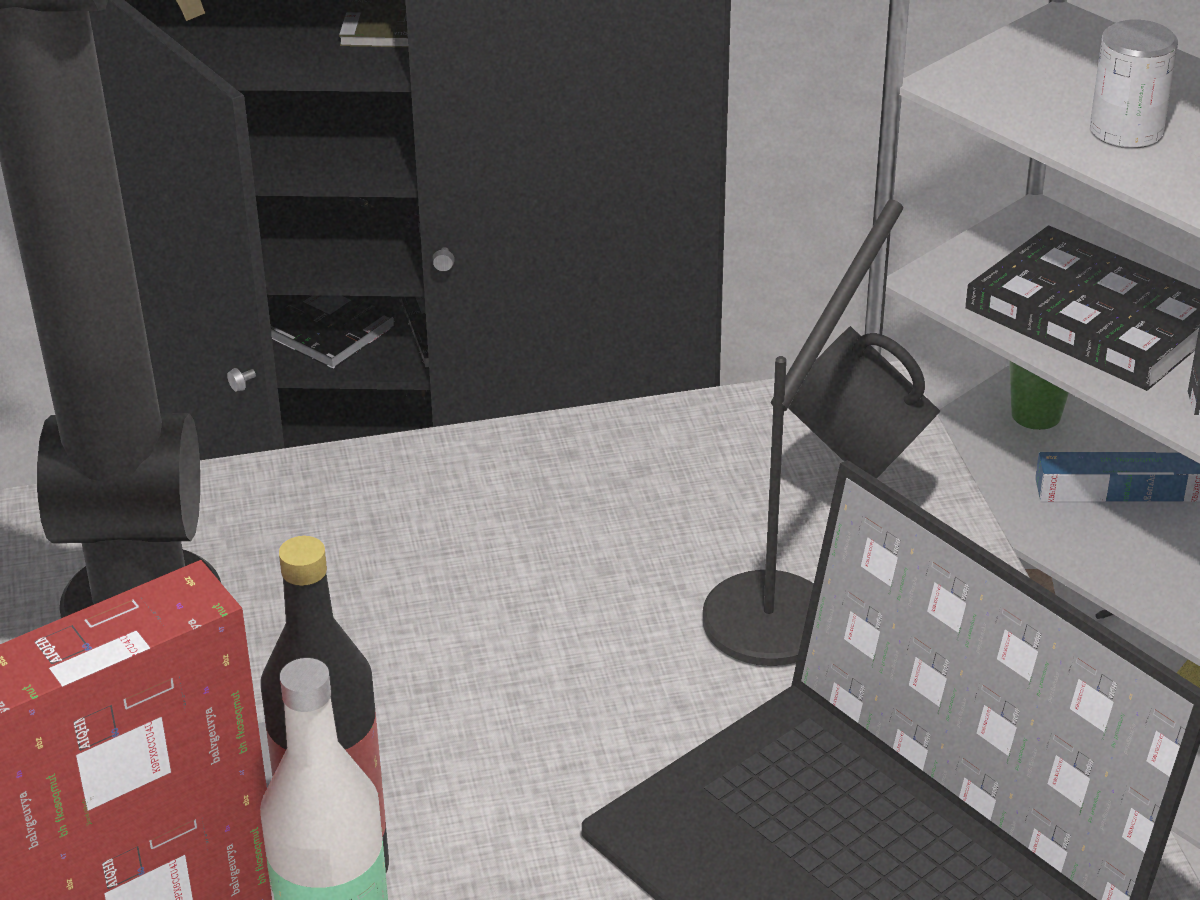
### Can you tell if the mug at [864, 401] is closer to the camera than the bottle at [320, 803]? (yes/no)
No

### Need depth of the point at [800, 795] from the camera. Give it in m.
1.76

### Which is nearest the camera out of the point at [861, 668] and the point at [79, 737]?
point at [79, 737]

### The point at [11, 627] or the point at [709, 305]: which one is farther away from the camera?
point at [709, 305]

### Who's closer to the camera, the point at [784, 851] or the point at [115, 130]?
point at [784, 851]

